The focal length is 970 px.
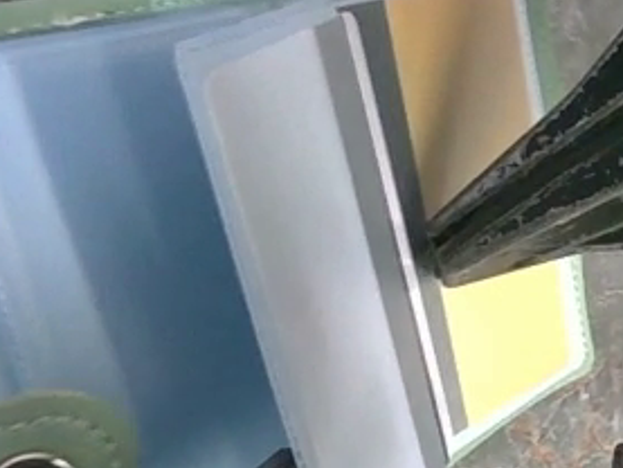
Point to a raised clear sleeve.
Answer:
[293,257]

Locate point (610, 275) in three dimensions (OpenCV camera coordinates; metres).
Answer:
(0.081, 0.011, 0.254)

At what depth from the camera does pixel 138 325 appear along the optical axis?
0.146 meters

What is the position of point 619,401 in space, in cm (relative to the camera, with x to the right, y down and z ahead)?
(8.6, 4.6, 25.9)

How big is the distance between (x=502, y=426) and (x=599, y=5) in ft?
0.374

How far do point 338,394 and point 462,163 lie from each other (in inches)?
2.74

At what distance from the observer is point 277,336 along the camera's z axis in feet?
0.419

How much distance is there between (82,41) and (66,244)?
27mm

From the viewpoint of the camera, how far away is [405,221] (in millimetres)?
179

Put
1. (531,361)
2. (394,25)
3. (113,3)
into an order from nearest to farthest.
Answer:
(113,3), (394,25), (531,361)

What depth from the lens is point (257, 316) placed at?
0.126 metres

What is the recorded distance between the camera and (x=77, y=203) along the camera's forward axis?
0.458 feet

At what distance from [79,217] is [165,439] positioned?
0.035 m

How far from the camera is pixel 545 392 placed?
0.717 feet

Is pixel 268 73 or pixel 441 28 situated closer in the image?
pixel 268 73

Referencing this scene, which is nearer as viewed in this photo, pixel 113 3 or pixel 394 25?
pixel 113 3

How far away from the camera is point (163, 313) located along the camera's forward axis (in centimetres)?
14.9

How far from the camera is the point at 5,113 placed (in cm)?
13.3
